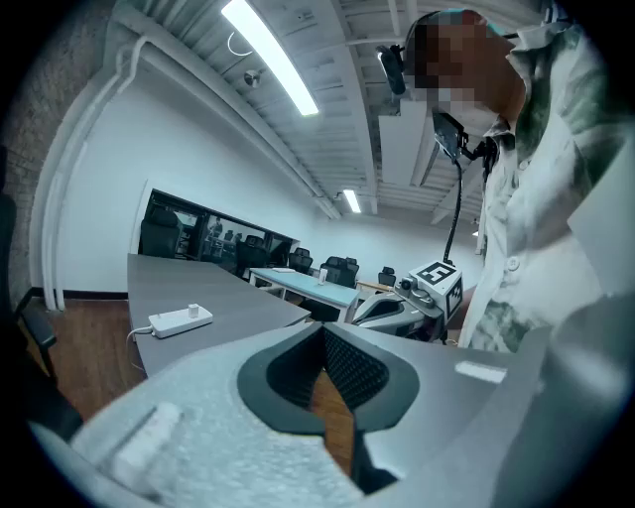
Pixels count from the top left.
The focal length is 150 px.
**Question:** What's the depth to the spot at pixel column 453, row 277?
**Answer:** 18cm

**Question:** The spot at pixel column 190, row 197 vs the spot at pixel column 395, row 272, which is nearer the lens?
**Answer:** The spot at pixel column 190, row 197

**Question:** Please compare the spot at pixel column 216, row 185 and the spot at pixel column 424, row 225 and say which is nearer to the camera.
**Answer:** The spot at pixel column 216, row 185

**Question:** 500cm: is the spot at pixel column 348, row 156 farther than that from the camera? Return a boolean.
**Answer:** False

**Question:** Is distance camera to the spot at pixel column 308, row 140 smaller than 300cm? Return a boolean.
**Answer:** True

